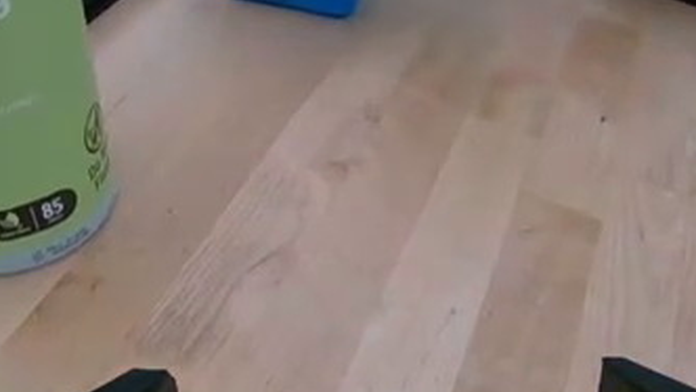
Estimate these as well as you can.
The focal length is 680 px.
What's the range from the camera to point (485, 34)?
Answer: In this image, the depth of point (485, 34) is roughly 511 mm.
Point (678, 84) or point (273, 292): which one is farther away from the camera?
Answer: Comparing how far point (678, 84) and point (273, 292) are from the camera, the farther is point (678, 84).
How far off is point (399, 225) from whoever took this picture?
Answer: Looking through the camera, point (399, 225) is about 369 mm away.
What distance separates point (401, 151) from the camera?
Answer: The range from the camera to point (401, 151) is 410 mm.
Give me the range from the camera to point (692, 196).
Answer: Seen from the camera, point (692, 196) lies at a depth of 415 mm.
please estimate depth for point (269, 198)
Answer: The distance from the camera to point (269, 198) comes out to 371 mm.
Tell me the distance between point (485, 34) and point (692, 196).
Answer: The estimated distance from point (692, 196) to point (485, 34) is 185 mm.
